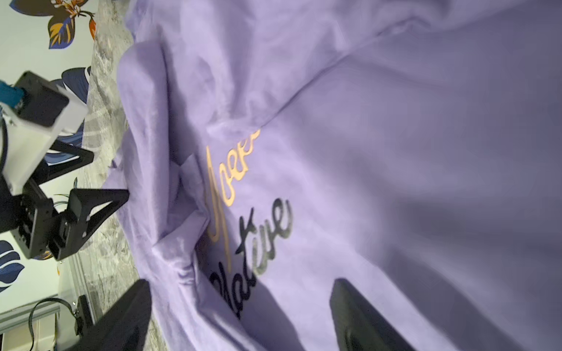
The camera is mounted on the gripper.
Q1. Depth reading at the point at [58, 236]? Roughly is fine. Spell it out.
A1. Nine inches.

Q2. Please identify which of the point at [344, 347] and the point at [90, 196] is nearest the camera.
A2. The point at [344, 347].

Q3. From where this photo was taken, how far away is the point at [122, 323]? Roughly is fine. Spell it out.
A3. Three inches.

